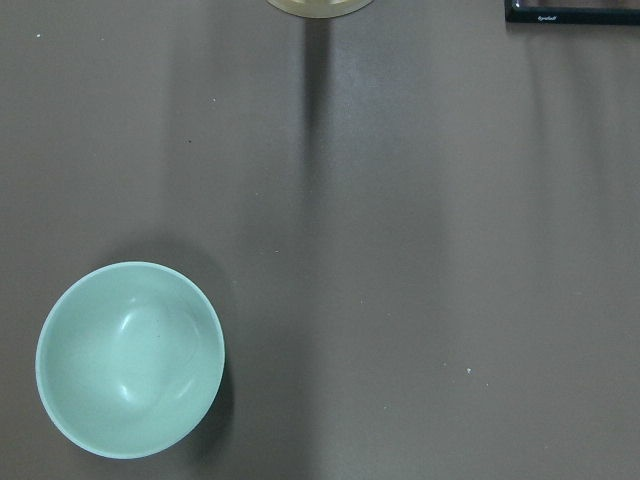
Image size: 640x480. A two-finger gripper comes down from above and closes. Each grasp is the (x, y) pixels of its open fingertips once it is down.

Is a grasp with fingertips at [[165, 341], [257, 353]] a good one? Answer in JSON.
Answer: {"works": true}

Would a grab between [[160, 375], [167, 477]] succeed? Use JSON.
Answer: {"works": true}

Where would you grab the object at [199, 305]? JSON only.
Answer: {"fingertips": [[134, 254], [144, 345]]}

